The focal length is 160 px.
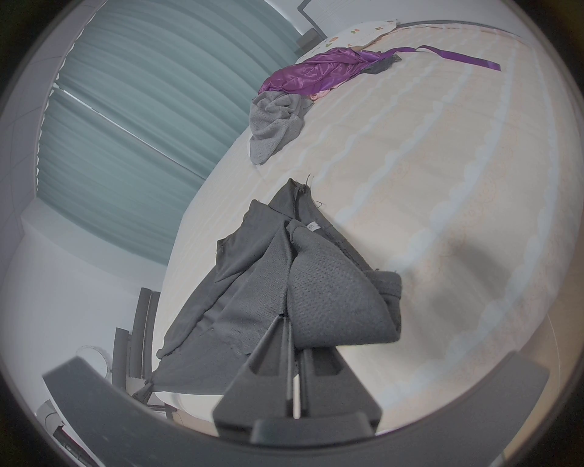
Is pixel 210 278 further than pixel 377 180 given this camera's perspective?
Yes

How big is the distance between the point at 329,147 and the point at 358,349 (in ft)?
0.836

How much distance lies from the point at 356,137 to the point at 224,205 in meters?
0.401

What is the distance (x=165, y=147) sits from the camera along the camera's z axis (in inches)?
45.10

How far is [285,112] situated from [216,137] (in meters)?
1.351

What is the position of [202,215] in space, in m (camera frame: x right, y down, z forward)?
(-0.393, -0.079, 0.637)

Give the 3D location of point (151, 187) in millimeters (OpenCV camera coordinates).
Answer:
(-1541, -509, 1340)

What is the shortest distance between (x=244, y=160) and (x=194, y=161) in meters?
1.233

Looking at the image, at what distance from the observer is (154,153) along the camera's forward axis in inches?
44.93

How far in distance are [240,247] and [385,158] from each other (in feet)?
0.799

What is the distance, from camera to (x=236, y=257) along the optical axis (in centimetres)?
25.0

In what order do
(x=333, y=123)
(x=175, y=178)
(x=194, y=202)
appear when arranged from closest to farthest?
1. (x=333, y=123)
2. (x=194, y=202)
3. (x=175, y=178)

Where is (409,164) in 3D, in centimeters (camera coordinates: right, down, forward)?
(11.9, -7.0, 12.8)

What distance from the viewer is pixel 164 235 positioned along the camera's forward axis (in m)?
1.792

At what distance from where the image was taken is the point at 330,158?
0.211 m

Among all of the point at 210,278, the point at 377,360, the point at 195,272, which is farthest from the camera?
the point at 195,272

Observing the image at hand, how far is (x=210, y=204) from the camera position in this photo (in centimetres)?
61.3

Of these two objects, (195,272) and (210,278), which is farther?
(195,272)

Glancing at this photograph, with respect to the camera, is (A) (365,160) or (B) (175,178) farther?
(B) (175,178)

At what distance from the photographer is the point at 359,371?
88 millimetres

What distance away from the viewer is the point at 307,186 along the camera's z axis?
21.6 centimetres

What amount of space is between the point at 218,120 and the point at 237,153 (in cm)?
85.3

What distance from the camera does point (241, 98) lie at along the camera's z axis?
110.7cm
